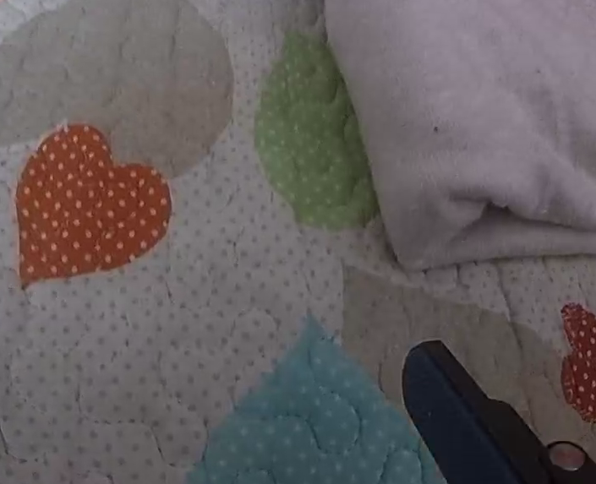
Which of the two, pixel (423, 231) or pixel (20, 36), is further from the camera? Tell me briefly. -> My answer is pixel (20, 36).
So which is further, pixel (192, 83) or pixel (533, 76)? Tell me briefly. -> The more distant is pixel (192, 83).
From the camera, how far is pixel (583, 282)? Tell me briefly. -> Pixel (583, 282) sits about 7.5 inches away.
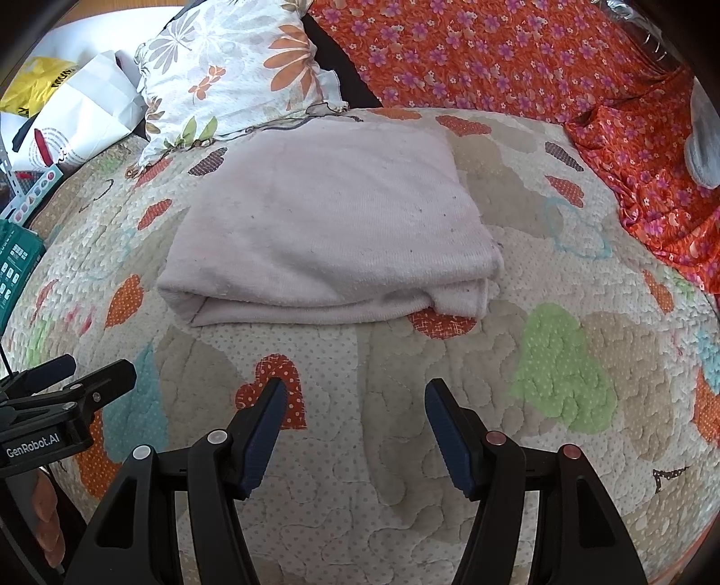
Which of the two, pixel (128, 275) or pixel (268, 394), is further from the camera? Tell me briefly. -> My answer is pixel (128, 275).
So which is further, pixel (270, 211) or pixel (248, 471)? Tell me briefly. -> The more distant is pixel (270, 211).
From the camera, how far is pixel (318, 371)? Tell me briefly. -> Pixel (318, 371) sits about 5.9 inches away.
